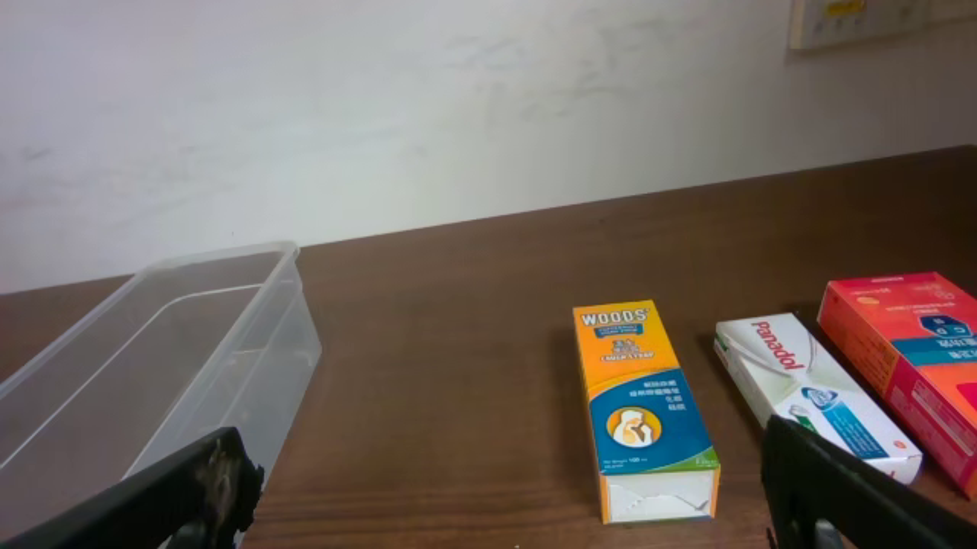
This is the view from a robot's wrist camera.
> Do you know how wide the yellow cough syrup box located at (652, 447) is, in meters?
I'd put it at 0.055 metres.
> Work out how far the container located at (188, 359) is from the camera's viewpoint. Use meters.
It's 0.425 metres away.
> What's nearer the camera in this picture, the orange box located at (896, 321) or the yellow cough syrup box located at (652, 447)?
The yellow cough syrup box, I think.
